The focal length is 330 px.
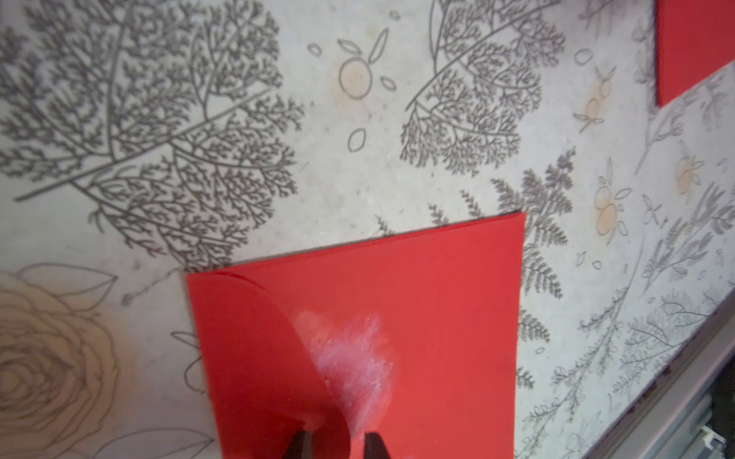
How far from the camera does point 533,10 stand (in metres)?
0.109

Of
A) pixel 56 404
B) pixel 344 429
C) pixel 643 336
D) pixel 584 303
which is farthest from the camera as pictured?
pixel 643 336

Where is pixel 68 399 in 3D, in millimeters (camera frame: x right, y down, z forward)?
(-64, 34, 63)

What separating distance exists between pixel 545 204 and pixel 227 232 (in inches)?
4.31

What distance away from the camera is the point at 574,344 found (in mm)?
148

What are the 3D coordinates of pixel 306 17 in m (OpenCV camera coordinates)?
(-0.014, -0.045, 0.078)

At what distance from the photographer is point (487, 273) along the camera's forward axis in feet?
0.381

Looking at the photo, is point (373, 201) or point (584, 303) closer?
point (373, 201)

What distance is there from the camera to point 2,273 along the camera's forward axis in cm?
5.7

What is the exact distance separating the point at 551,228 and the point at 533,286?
0.021 meters

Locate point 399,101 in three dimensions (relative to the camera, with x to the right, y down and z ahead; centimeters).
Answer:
(0.8, -3.1, 9.1)

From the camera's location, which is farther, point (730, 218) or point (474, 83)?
point (730, 218)

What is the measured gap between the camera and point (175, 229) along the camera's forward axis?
2.73 inches

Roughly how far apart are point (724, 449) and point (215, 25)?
0.365m

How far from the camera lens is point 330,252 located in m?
0.087

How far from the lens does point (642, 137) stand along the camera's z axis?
145mm

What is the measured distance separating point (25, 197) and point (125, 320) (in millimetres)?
28

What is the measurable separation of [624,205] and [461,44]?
103mm

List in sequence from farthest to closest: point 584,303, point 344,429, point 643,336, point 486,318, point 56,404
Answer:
1. point 643,336
2. point 584,303
3. point 486,318
4. point 344,429
5. point 56,404

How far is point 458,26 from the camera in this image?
9.7 centimetres

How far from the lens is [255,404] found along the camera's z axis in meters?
0.081

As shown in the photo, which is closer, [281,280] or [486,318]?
[281,280]

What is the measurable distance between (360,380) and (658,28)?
0.165m
